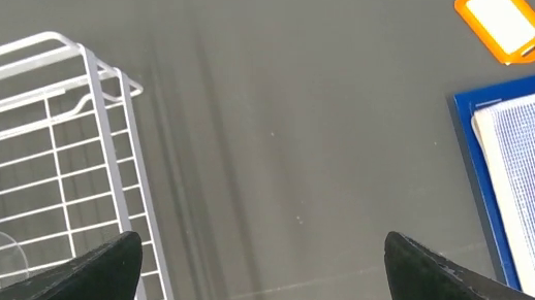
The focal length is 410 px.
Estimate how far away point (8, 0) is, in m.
0.444
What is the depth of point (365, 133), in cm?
37.4
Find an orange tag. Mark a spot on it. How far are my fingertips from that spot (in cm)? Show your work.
Where the fingertips would meet: at (262, 240), depth ≈ 14.9 cm
Orange tag: at (500, 18), depth ≈ 36.0 cm
Ahead = object depth - fingertip depth = 36.0 - 14.9 = 21.1 cm
Right of the fingertips ≈ 20.9 cm
Down from the fingertips ≈ -17.1 cm
Total distance = sqrt(ahead^2 + right^2 + down^2) = sqrt(21.1^2 + 20.9^2 + (-17.1)^2) = 34.3 cm
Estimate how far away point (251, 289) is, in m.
0.383
